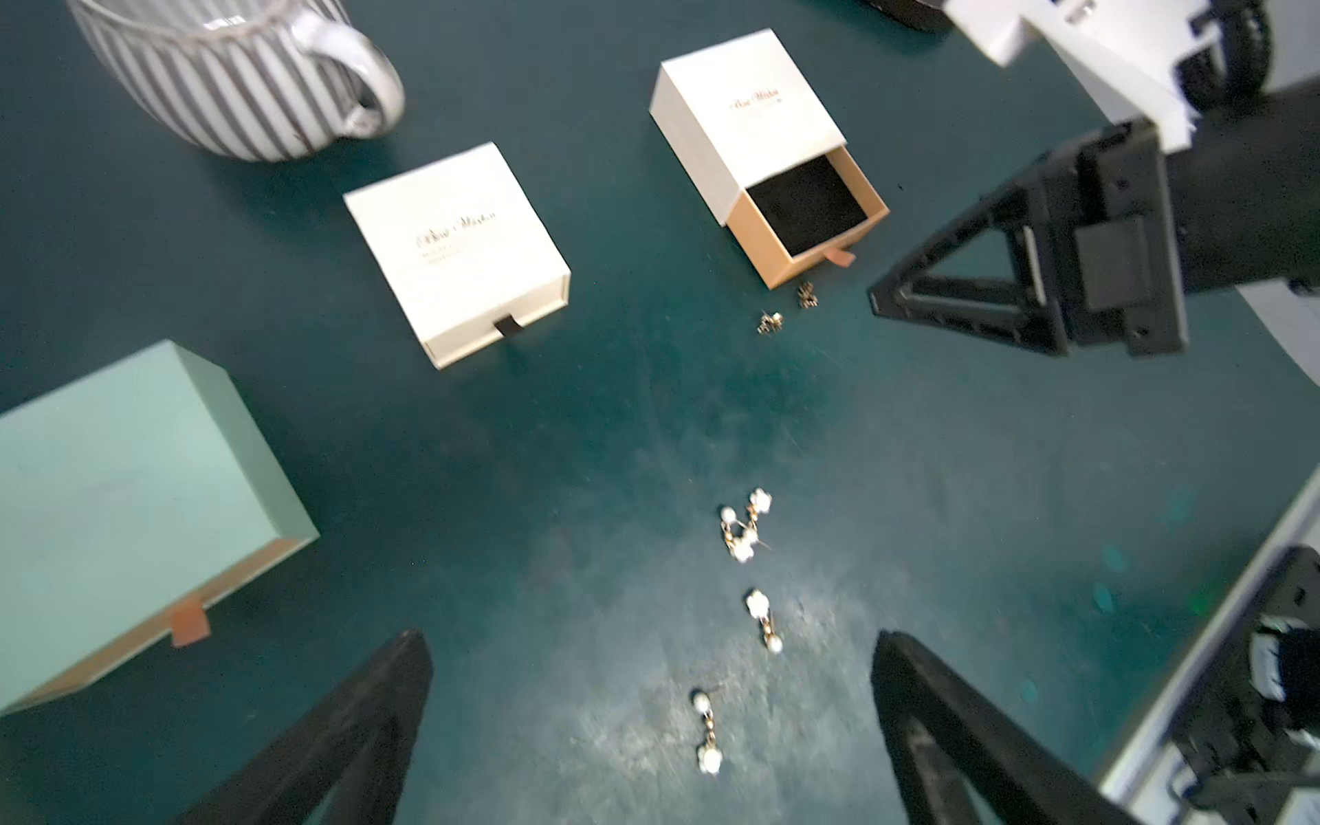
A string stretched from the white box seen at x=474, y=267 to the earring seen at x=758, y=606 would measure 21.5 centimeters.
The image puts the white box seen at x=474, y=267 at a depth of 21.7 centimeters.
The width across the white box seen at x=474, y=267 works out to 7.5 centimeters.
